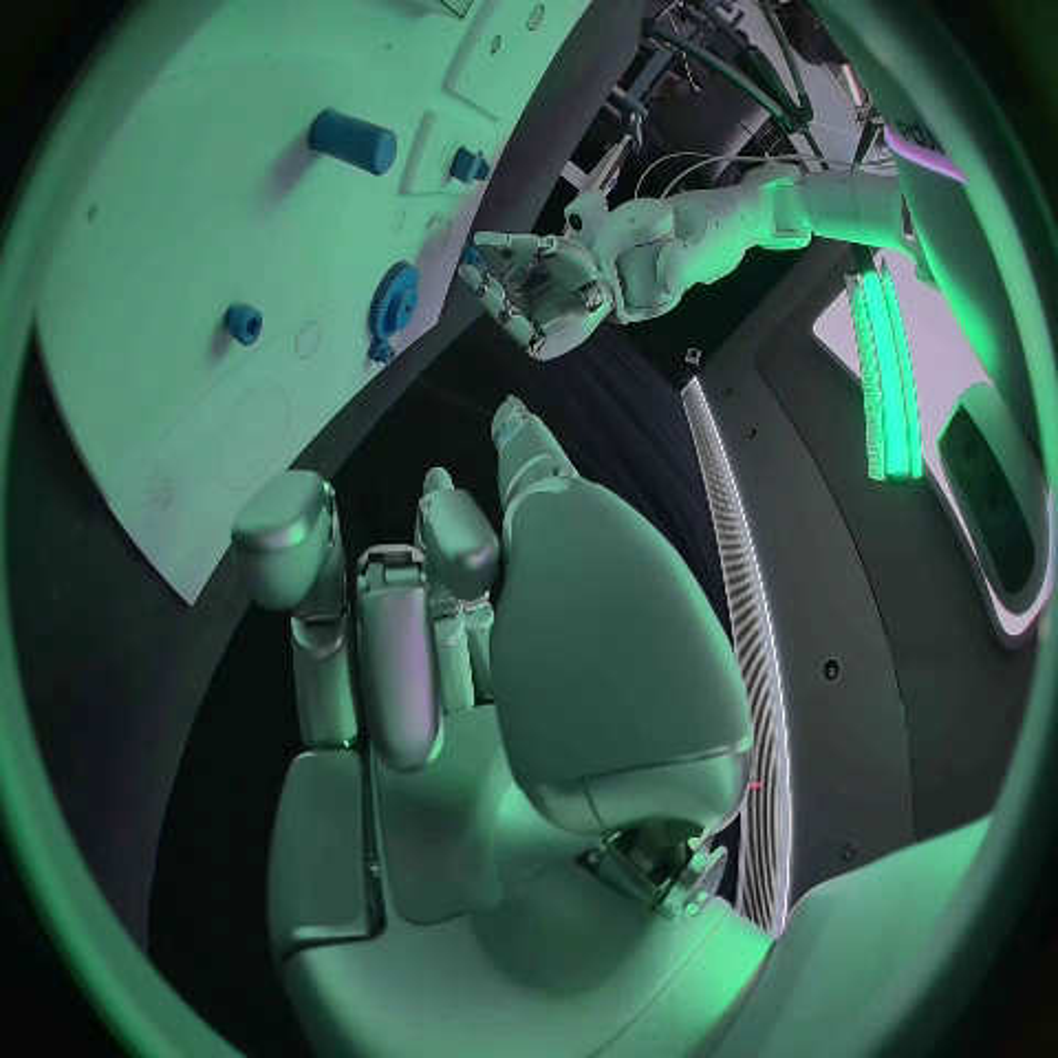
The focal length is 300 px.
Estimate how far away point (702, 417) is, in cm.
237.3
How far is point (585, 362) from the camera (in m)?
1.577
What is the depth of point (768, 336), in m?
1.823
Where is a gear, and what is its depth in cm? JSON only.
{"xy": [393, 298], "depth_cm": 21.1}
